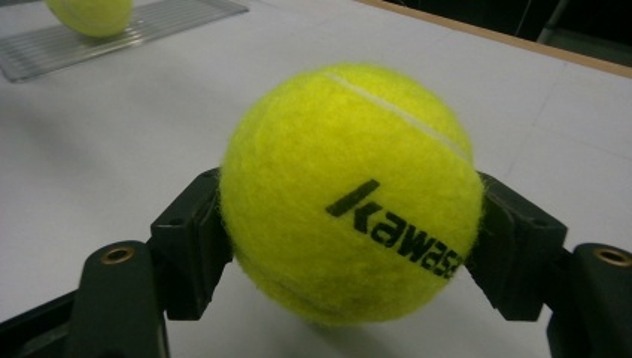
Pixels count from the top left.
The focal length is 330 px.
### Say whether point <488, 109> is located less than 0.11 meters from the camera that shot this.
No.

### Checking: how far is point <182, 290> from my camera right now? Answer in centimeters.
6.8 centimeters.

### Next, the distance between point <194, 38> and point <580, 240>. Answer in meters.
0.344 meters.

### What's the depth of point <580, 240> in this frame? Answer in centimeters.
16.6 centimeters.

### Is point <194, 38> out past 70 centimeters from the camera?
No.

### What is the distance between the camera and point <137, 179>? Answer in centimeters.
17.9 centimeters.

